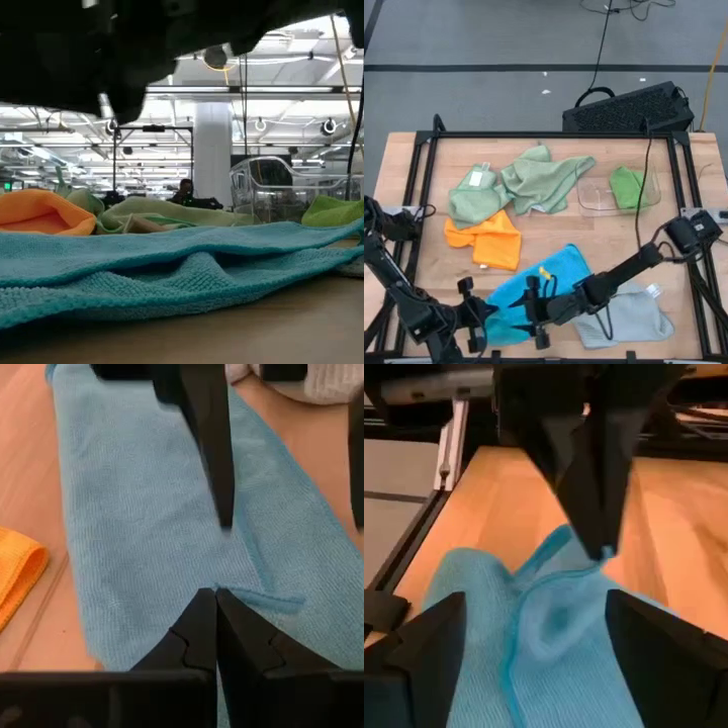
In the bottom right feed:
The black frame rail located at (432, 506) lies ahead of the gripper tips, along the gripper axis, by 208 millimeters.
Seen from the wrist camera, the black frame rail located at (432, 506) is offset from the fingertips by 79 millimeters to the left.
